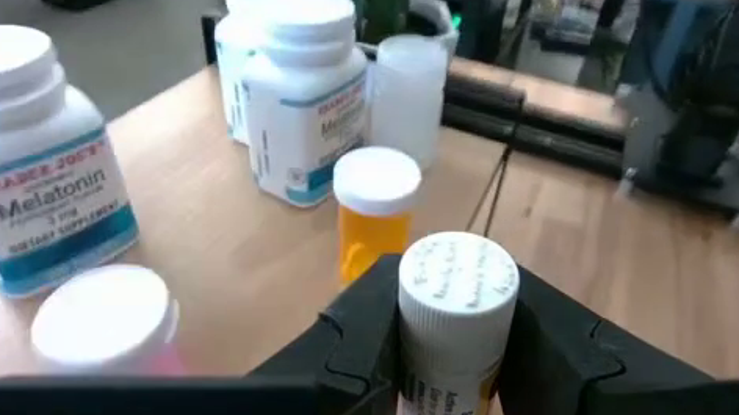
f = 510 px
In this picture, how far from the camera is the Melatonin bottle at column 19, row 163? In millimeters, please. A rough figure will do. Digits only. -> 158
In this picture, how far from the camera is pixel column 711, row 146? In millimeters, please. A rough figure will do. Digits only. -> 446
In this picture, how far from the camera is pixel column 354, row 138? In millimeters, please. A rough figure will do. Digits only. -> 230
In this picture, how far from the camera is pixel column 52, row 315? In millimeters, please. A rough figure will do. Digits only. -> 112
